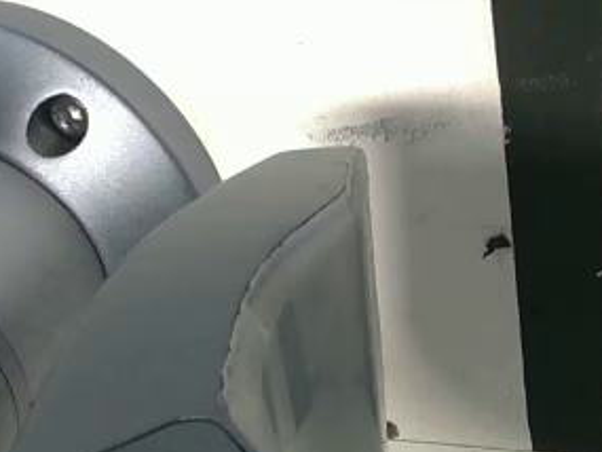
**Question:** what is distance of the strip @ (548, 127) to the camera
**Answer:** Along the camera's viewing axis, the strip @ (548, 127) is 0.157 m out.

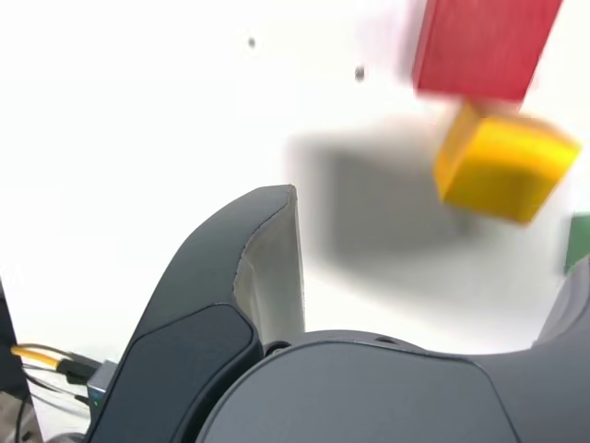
**Question:** what is distance of the yellow cube @ (504, 161) to the camera
**Answer:** Along the camera's viewing axis, the yellow cube @ (504, 161) is 0.145 m out.

